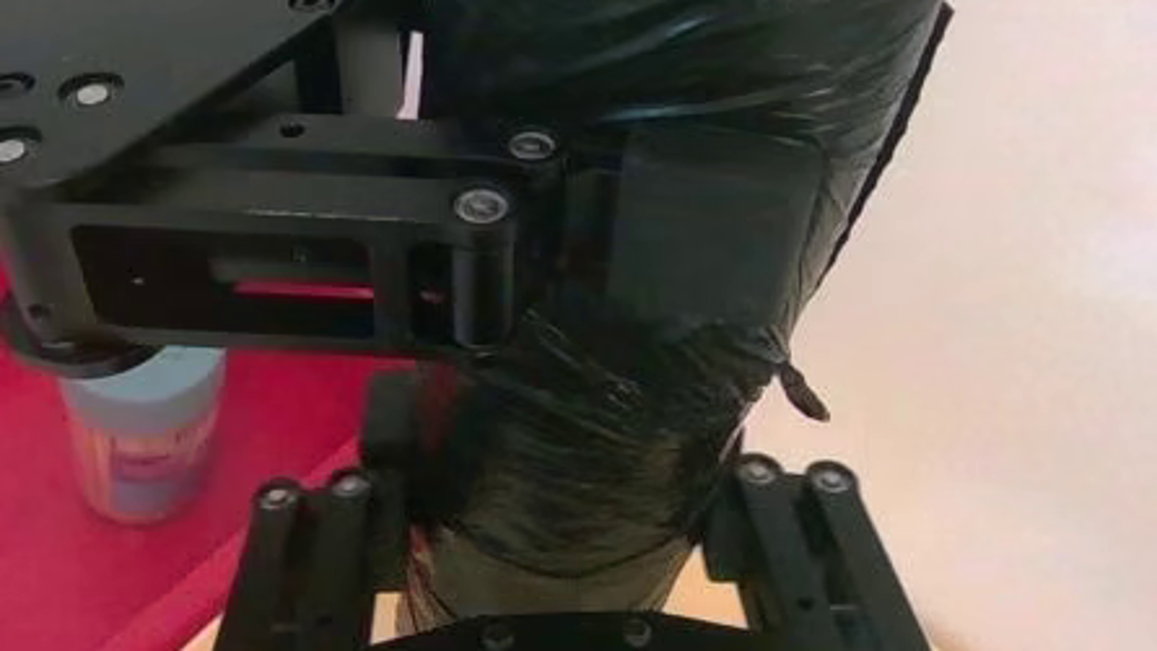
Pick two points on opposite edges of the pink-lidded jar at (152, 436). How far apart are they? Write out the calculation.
Real span: about 4.2 cm
Edge pixels: (74, 450), (212, 426)
Span in pixels = sqrt((212 - 74)^2 + (450 - 426)^2) = 140 px
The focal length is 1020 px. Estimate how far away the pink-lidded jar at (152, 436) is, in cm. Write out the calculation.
Distance = focal length * real span / span in pixels = 1020 * 4.2 / 140 = 30.6 cm
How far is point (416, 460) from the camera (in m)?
0.15
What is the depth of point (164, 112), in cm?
9.4
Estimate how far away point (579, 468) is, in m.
0.13
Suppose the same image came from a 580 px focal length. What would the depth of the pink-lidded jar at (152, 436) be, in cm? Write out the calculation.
Distance = focal length * real span / span in pixels = 580 * 4.2 / 140 = 17.4 cm
